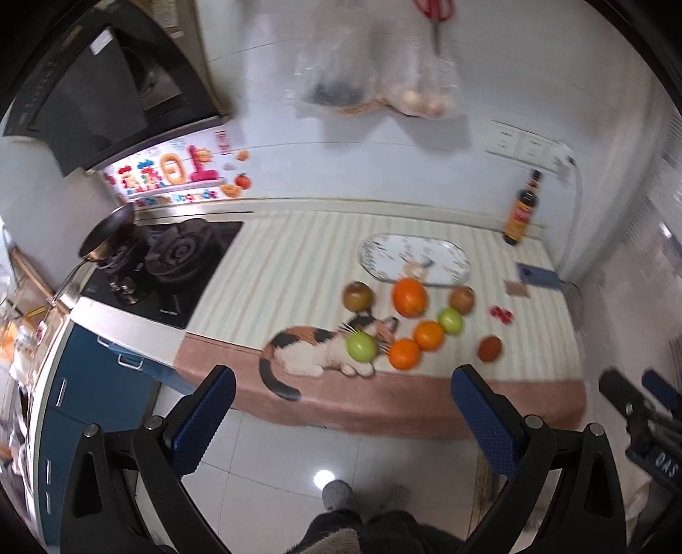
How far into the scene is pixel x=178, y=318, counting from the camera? The depth is 57.9 cm.
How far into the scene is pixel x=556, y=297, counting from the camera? The depth is 54.9 cm.
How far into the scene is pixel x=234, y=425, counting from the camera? The depth is 110.4 cm.
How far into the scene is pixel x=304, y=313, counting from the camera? The depth is 57.4 cm.
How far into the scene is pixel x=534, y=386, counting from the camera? The depth is 42.2 cm.
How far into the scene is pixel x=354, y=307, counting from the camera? The depth is 54.3 cm.
